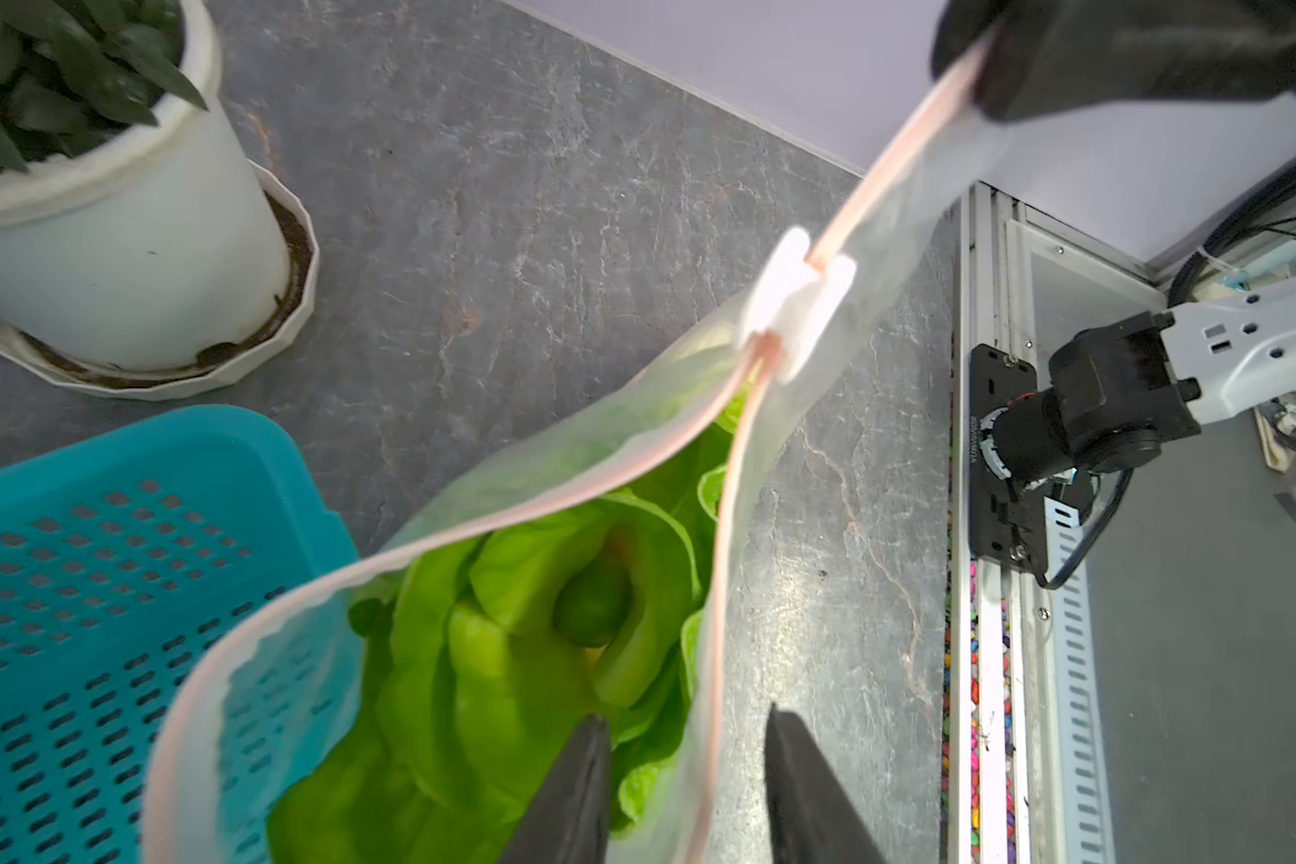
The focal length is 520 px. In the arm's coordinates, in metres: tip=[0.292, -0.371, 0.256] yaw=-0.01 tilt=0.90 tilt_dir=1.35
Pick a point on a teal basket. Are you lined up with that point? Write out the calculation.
Teal basket: pixel (109, 552)
Where the gripper would land, going straight down: (579, 706)
Error right in the image: about -0.211 m
Error up in the image: about 0.061 m
Image right, in the arm's axes = (cos(yaw), sin(yaw)) = (cos(-0.01), sin(-0.01)) = (1.000, -0.010)
Image up, in the arm's axes = (-sin(yaw), cos(yaw)) = (0.010, 1.000)
Move = error right * image right + error up * image up = -0.211 * (1.000, -0.010) + 0.061 * (0.010, 1.000) = (-0.210, 0.063) m
New position = tip + move = (0.292, -0.371) + (-0.210, 0.063) = (0.082, -0.308) m
Distance to move = sqrt((-0.210)^2 + 0.063^2) = 0.219 m
Lined up (within 0.02 m)? 0.219 >= 0.02, so no
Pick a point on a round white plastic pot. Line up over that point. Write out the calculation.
Round white plastic pot: pixel (118, 250)
Where the gripper would land, going straight down: (579, 706)
Error right in the image: about -0.220 m
Error up in the image: about 0.175 m
Image right, in the arm's axes = (cos(yaw), sin(yaw)) = (cos(-0.01), sin(-0.01)) = (1.000, -0.010)
Image up, in the arm's axes = (-sin(yaw), cos(yaw)) = (0.010, 1.000)
Move = error right * image right + error up * image up = -0.220 * (1.000, -0.010) + 0.175 * (0.010, 1.000) = (-0.218, 0.177) m
New position = tip + move = (0.292, -0.371) + (-0.218, 0.177) = (0.074, -0.194) m
Distance to move = sqrt((-0.218)^2 + 0.177^2) = 0.281 m
Already lined up (within 0.02 m)? 0.281 >= 0.02, so no
